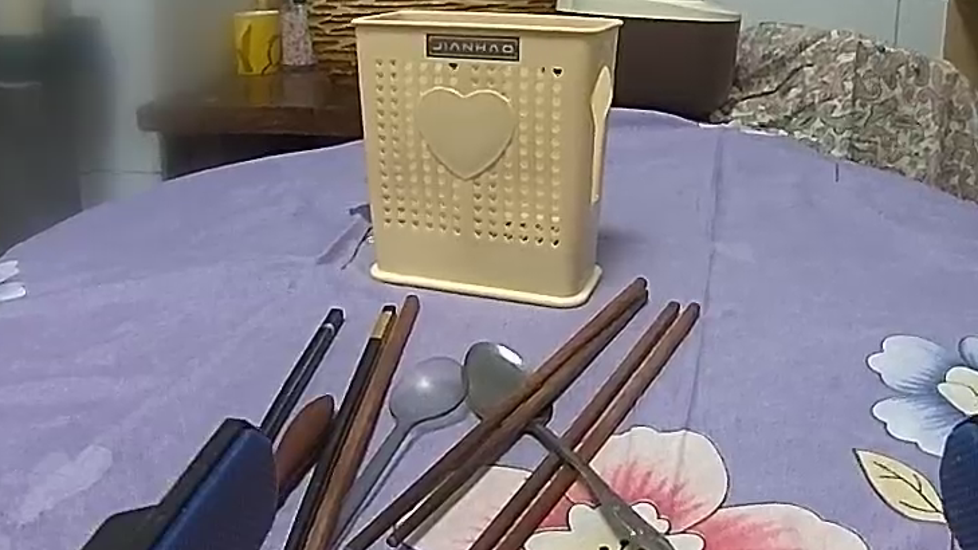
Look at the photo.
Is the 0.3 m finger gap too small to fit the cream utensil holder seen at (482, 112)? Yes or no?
no
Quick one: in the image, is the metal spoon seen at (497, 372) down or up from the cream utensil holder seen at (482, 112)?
down
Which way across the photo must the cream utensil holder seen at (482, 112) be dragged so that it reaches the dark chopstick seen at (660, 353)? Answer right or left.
right
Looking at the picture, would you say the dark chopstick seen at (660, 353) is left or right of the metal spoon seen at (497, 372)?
right
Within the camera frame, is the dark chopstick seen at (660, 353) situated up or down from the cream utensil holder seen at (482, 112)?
down
